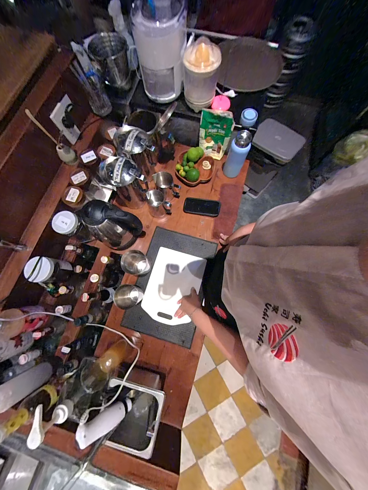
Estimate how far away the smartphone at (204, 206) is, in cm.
77.4
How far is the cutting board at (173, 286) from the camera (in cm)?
68.6
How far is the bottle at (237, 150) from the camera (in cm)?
72.9
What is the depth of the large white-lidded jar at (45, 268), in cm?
62.5
